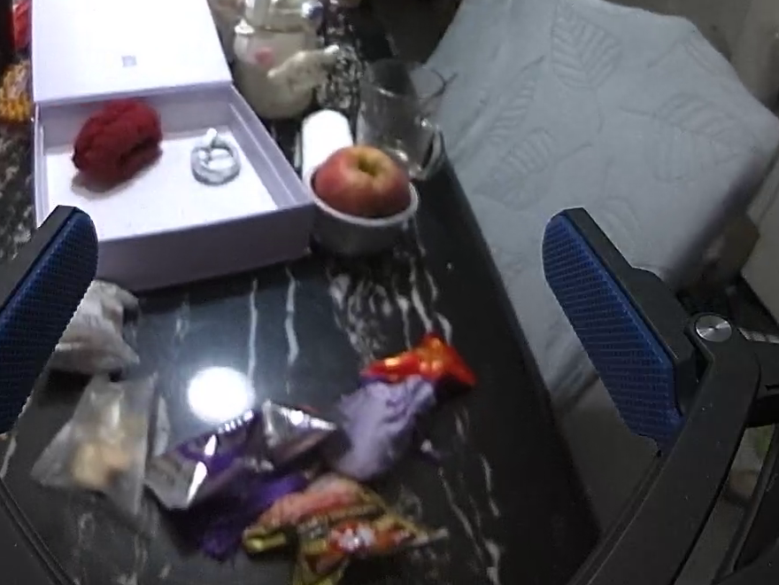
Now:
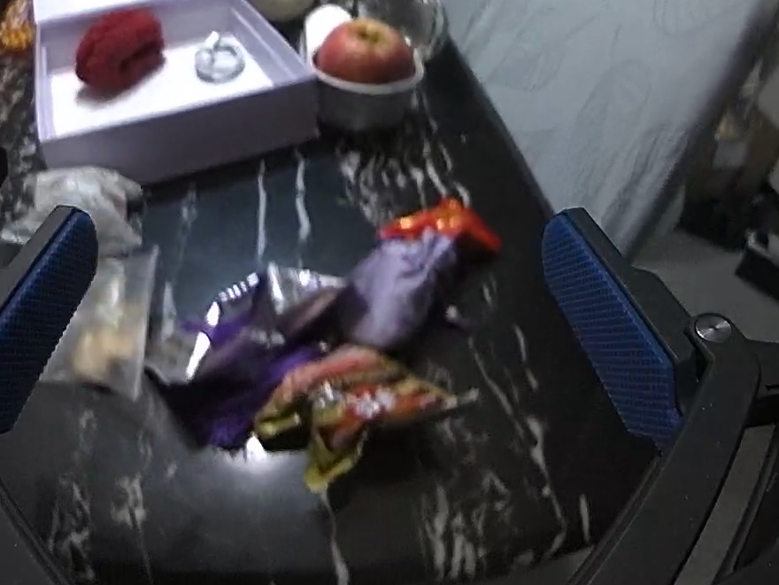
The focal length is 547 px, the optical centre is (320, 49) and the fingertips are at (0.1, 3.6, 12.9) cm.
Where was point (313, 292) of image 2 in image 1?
[303, 431]
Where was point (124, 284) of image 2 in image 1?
[124, 406]
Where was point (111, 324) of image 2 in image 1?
[112, 443]
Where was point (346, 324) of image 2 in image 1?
[330, 456]
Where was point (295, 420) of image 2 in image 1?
[281, 540]
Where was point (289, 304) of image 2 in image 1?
[281, 439]
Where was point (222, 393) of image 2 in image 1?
[215, 511]
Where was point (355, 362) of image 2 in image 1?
[338, 496]
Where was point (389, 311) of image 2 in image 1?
[370, 451]
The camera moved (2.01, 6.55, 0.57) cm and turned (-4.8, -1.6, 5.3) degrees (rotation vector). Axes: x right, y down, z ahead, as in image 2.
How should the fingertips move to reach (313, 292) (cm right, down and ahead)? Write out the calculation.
Match in image 1: (303, 431)
Lens distortion: too large to triangulate
Depth by eye ≈ 25.8 cm
Right of the camera ≈ -0.3 cm
Down from the camera ≈ 12.3 cm
From the fingertips = (right, down, depth) − fingertips = (-0.3, 12.3, 25.8) − (0.1, 3.6, 12.9) = (-0.4, 8.7, 12.9) cm
Between the fingers? no
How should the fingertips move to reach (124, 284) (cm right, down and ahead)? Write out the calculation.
Match in image 1: (124, 406)
Lens distortion: too large to triangulate
Depth by eye ≈ 26.7 cm
Right of the camera ≈ -10.8 cm
Down from the camera ≈ 12.9 cm
From the fingertips = (right, down, depth) − fingertips = (-10.8, 12.9, 26.7) − (0.1, 3.6, 12.9) = (-10.9, 9.3, 13.8) cm
Between the fingers? no
